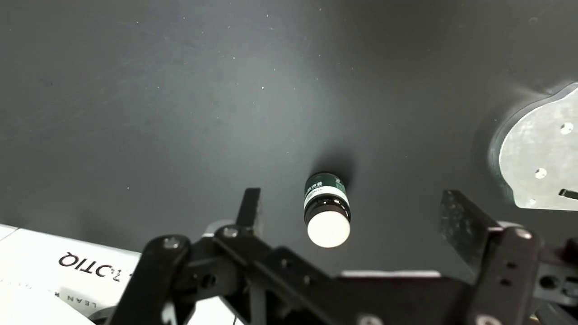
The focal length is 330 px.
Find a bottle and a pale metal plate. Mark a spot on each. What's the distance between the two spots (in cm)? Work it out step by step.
Bottle: at (327, 198), depth ≈ 44.3 cm
Pale metal plate: at (542, 155), depth ≈ 47.7 cm
Offset in the image plane ≈ 31.9 cm
Depth offset = 47.7 - 44.3 = 3.4 cm
Straight-line distance = sqrt(offset in the image plane^2 + depth offset^2) = sqrt(31.9^2 + 3.4^2) = 32.1 cm
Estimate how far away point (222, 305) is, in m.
0.574
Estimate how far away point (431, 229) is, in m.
0.555
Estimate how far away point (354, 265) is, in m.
0.591
